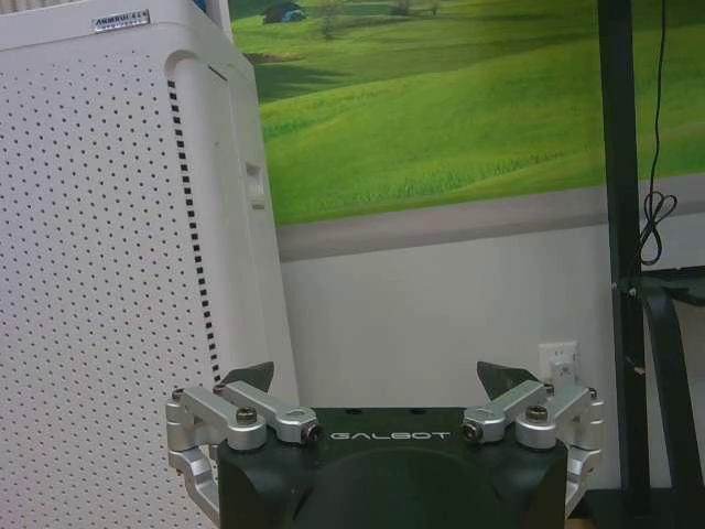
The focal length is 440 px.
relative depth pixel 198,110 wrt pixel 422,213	-0.442 m.
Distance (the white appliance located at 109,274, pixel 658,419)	1.143 m.
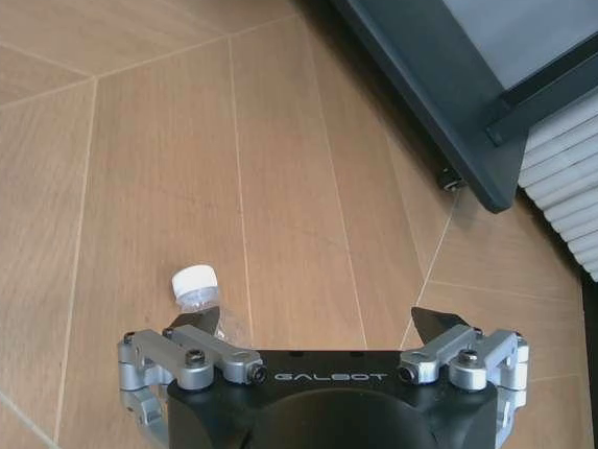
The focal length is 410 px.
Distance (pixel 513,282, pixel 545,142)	0.310 m.
